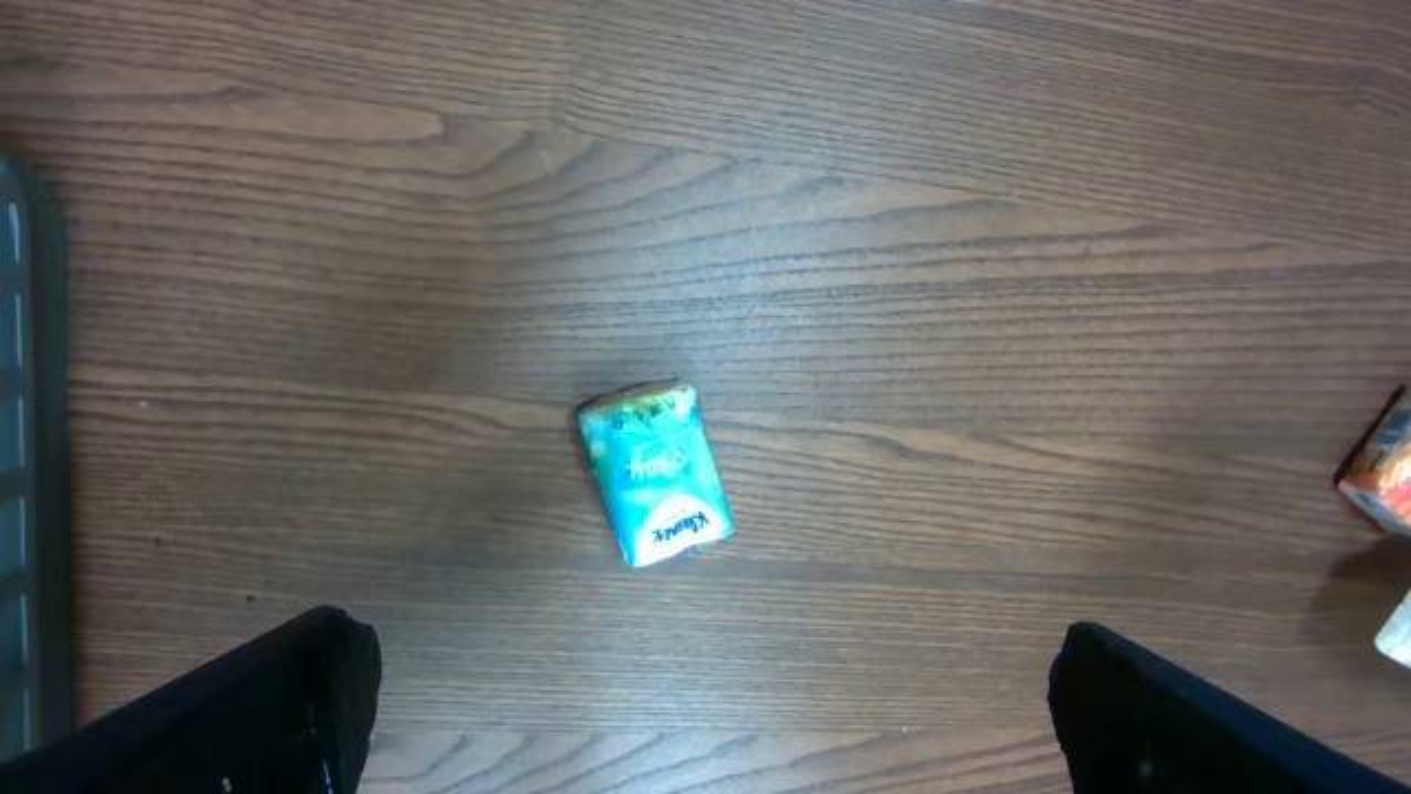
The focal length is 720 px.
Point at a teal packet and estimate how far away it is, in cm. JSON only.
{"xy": [644, 431], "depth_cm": 31.0}
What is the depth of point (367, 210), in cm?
30.9
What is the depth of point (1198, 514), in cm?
40.1
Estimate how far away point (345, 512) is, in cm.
32.0
